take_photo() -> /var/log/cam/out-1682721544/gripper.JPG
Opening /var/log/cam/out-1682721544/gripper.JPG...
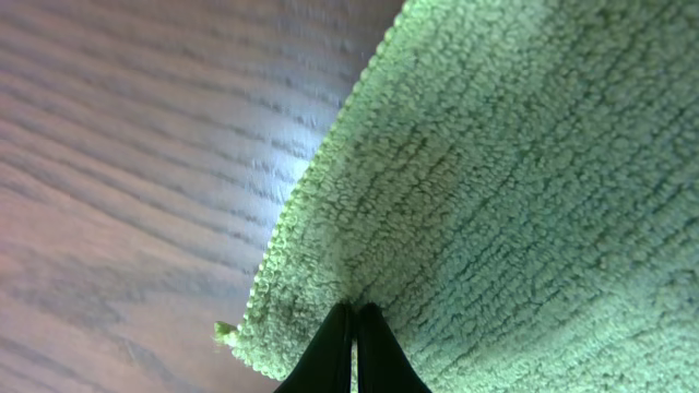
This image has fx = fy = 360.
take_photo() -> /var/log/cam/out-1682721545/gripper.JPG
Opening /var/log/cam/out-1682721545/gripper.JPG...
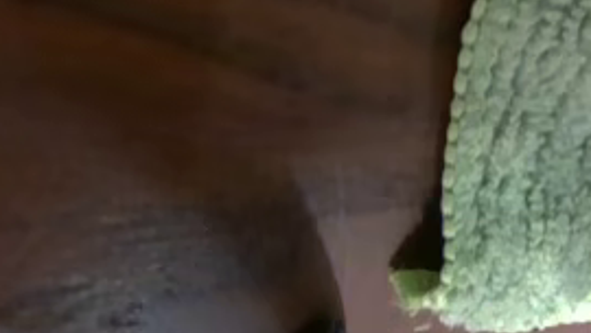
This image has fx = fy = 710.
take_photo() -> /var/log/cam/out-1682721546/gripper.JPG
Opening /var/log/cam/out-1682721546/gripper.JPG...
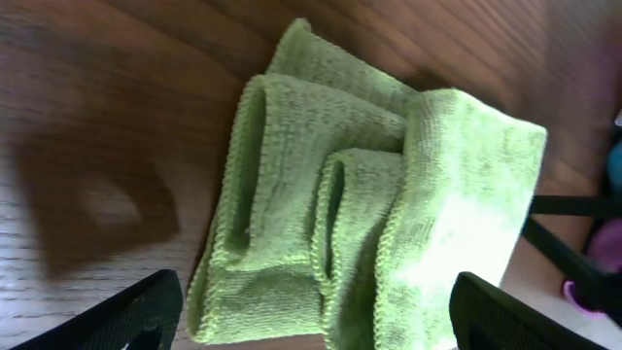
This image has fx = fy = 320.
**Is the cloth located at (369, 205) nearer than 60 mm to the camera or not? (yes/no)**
no

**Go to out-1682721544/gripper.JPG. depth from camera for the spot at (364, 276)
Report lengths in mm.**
84 mm

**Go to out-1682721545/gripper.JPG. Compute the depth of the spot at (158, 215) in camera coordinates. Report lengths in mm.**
84 mm

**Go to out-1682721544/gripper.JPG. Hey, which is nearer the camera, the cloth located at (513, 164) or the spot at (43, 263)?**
the cloth located at (513, 164)

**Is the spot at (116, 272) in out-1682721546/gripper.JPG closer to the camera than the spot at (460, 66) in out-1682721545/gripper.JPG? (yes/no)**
no

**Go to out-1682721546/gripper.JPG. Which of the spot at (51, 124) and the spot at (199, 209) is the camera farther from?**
the spot at (199, 209)

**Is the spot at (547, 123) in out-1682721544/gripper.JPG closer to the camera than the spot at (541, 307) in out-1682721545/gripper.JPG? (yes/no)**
yes

